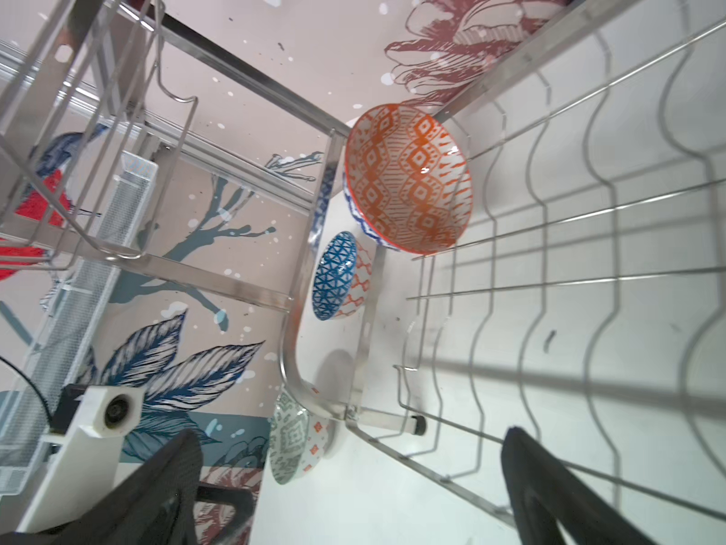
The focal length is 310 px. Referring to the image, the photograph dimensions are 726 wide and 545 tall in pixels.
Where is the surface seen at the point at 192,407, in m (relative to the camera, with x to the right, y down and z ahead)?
(-0.319, 0.235, 0.562)

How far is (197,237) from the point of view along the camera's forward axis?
0.61 metres

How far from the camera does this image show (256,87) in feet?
0.79

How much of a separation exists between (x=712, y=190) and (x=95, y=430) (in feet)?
1.31

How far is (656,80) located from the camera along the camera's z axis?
20.9 centimetres

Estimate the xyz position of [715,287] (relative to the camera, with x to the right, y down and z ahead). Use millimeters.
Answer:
(179, 7, 162)

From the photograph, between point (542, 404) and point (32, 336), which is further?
point (32, 336)

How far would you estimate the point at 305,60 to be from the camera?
0.42m

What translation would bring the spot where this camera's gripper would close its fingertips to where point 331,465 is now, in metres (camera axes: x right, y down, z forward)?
(-0.037, 0.180, 0.295)

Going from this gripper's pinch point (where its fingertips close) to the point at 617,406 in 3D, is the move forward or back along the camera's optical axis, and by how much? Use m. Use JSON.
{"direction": "forward", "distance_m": 0.085}

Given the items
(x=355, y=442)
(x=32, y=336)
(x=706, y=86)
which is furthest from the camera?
(x=32, y=336)

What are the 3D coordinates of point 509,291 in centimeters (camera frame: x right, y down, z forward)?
(11.9, 1.4, 25.4)

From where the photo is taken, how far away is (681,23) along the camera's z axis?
0.21 meters

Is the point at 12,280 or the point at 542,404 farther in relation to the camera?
the point at 12,280

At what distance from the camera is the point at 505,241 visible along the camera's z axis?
10.69 inches

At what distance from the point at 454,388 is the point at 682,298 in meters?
0.16

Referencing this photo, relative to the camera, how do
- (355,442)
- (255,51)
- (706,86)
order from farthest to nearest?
(255,51) → (355,442) → (706,86)

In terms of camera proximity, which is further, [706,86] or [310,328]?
[310,328]

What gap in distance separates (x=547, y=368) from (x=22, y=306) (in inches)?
27.51

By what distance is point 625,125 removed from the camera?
21.6 cm

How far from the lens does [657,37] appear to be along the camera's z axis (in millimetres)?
216

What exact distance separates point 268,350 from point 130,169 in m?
0.41

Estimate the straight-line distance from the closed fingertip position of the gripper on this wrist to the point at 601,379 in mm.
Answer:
176

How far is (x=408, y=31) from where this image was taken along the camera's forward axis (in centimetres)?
36.9

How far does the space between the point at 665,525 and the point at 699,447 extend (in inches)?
1.54

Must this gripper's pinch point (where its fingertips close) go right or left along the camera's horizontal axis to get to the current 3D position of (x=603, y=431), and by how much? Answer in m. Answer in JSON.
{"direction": "right", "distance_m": 0.143}

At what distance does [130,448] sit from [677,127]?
0.75 metres
